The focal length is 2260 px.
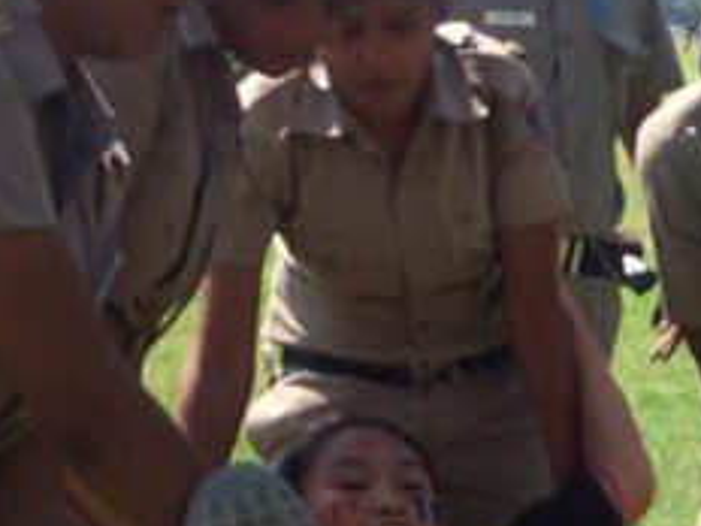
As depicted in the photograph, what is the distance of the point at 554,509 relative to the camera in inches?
142

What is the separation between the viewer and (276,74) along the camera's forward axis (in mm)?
3142

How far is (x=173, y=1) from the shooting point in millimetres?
2456

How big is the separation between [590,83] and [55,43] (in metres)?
3.46

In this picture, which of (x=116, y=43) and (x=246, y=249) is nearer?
(x=116, y=43)

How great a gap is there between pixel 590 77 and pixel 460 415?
213 centimetres

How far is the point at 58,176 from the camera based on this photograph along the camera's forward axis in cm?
249

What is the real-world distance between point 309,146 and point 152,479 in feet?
4.63

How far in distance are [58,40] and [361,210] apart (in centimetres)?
132

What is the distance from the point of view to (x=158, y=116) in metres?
3.07

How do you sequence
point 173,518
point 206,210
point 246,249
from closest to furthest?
point 173,518 < point 206,210 < point 246,249

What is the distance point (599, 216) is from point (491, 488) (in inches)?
72.0

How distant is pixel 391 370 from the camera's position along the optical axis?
3.85 metres

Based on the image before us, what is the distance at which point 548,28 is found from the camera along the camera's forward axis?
18.9 ft

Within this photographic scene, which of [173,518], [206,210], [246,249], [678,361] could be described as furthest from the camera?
[678,361]

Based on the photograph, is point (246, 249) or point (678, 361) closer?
point (246, 249)

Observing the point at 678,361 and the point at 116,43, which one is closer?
the point at 116,43

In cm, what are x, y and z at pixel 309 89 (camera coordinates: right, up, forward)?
(-6, 28, 374)

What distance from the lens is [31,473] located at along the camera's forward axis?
288 centimetres

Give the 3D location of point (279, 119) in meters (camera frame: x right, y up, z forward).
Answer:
(-0.11, 0.23, 3.74)

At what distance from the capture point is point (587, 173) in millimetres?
5587

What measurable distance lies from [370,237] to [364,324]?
7.6 inches

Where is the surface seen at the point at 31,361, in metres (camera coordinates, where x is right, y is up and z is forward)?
(-0.31, -0.10, 2.29)
